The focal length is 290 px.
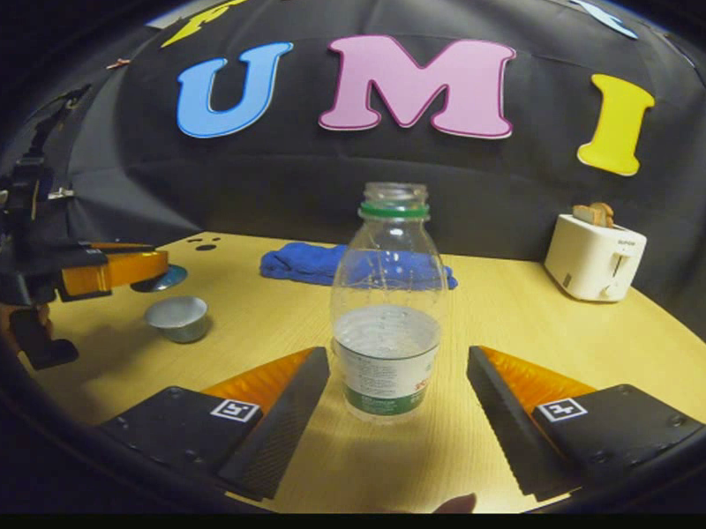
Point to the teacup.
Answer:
(179, 316)

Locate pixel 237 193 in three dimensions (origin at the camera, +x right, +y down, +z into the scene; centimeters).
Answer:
(-30.9, -21.3, 70.9)

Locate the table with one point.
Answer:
(538,324)

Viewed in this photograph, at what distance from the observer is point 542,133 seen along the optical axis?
19.52 inches

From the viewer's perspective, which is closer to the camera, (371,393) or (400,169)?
(371,393)

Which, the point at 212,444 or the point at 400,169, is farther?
the point at 400,169

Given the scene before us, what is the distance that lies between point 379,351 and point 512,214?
60.4 centimetres

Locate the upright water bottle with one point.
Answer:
[387, 306]

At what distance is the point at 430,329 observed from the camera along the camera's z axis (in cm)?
16.0

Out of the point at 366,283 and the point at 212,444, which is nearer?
the point at 212,444

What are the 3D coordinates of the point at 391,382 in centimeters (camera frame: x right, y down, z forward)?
(2.3, 8.5, 17.0)

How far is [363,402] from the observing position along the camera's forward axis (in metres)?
0.190

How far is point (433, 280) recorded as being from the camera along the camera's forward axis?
155 mm

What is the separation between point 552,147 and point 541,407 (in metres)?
0.690

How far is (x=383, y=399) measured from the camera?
0.592 feet

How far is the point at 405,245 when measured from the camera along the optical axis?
154 millimetres

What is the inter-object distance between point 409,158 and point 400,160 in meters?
0.023

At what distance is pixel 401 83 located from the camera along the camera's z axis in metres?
0.513

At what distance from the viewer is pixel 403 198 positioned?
154 mm
